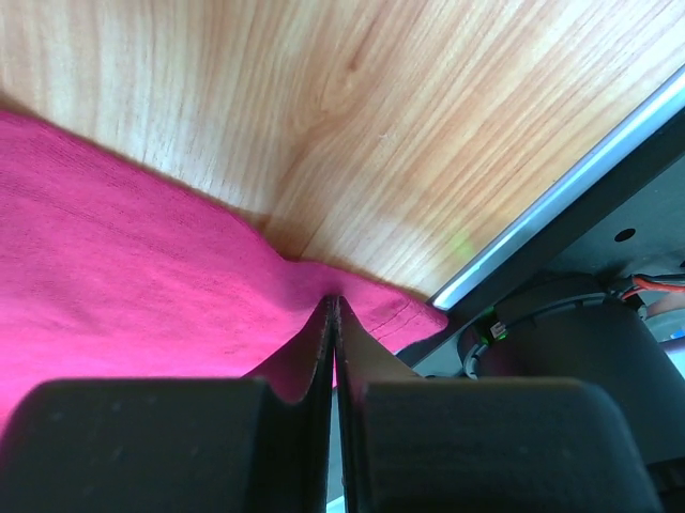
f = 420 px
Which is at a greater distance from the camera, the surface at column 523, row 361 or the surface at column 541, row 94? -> The surface at column 523, row 361.
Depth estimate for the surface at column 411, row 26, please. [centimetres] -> 8.3 cm.
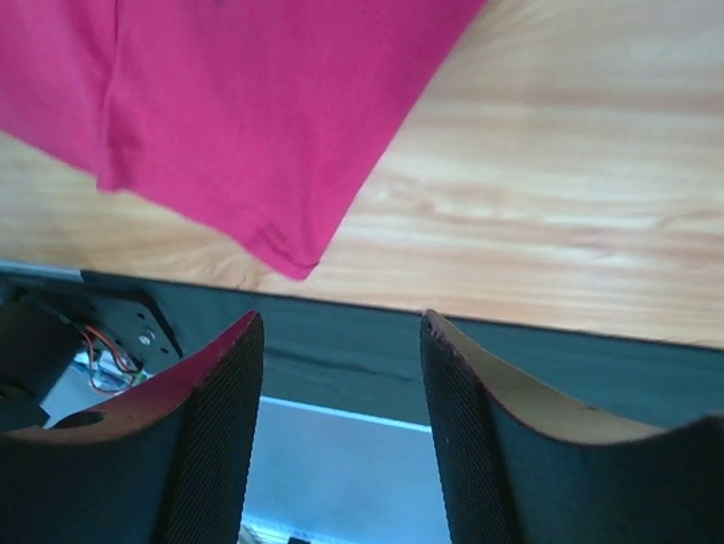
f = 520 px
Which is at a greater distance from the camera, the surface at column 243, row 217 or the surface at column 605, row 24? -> The surface at column 243, row 217.
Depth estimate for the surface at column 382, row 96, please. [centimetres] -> 18.6 cm.
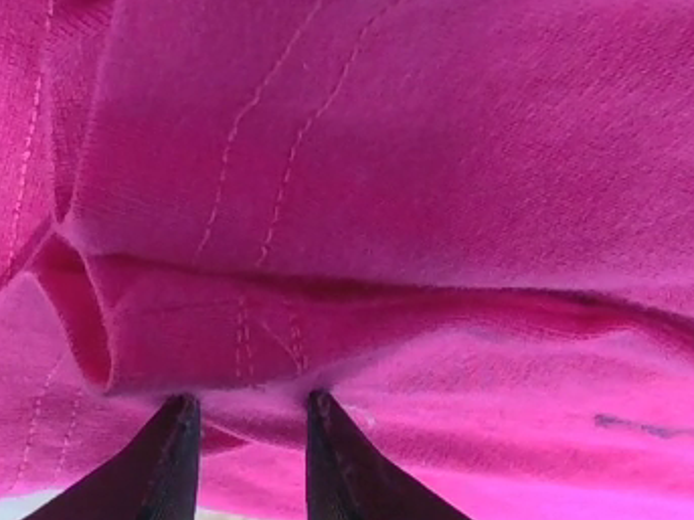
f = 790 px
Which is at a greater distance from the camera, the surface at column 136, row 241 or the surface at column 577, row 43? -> The surface at column 136, row 241.
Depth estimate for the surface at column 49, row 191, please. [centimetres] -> 9.3 cm.
